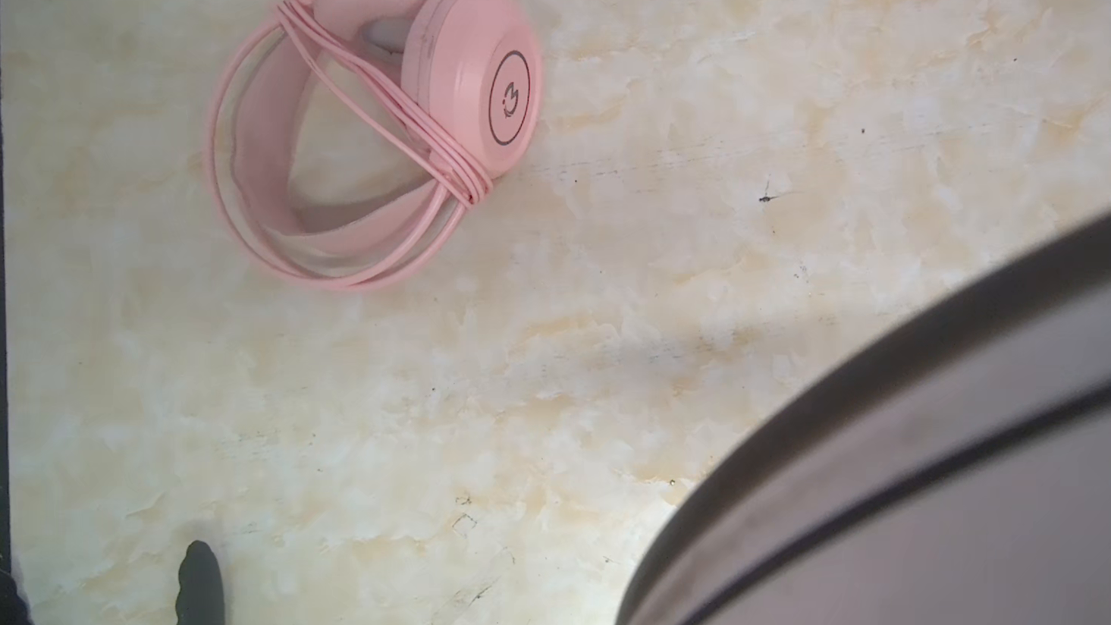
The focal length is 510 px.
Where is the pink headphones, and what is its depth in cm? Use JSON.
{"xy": [464, 86], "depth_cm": 28.4}
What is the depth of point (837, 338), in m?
0.37
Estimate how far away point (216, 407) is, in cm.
34.5
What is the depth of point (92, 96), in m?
0.36
